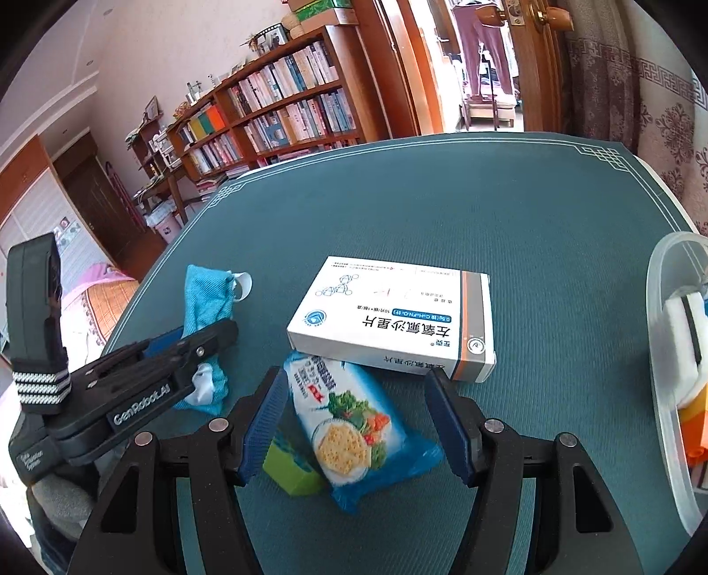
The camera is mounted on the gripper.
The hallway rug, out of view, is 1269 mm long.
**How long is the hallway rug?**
The hallway rug is 1269 mm long.

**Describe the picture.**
Black gripper jaws reach over a dark green table holding a white box, a blue and white food packet and a green object, with another gripper at the left and a full bookcase behind.

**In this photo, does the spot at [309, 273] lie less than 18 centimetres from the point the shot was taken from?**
no

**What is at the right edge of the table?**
It is a clear, whitish plastic container with things inside.

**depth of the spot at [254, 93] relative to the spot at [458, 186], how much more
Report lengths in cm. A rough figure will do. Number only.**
82

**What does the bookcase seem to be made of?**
It seems to be made of wood.

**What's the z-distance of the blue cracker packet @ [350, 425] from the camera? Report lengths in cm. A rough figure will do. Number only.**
12

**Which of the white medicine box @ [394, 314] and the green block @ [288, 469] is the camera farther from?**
white medicine box

